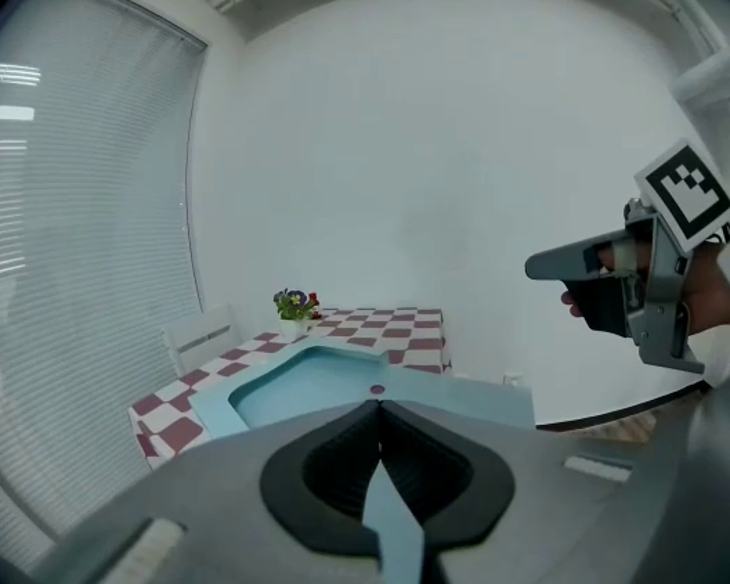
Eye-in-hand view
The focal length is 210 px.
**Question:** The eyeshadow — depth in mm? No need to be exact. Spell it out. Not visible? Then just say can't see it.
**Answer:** can't see it

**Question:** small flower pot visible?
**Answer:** yes

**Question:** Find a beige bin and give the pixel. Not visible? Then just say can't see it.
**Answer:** can't see it

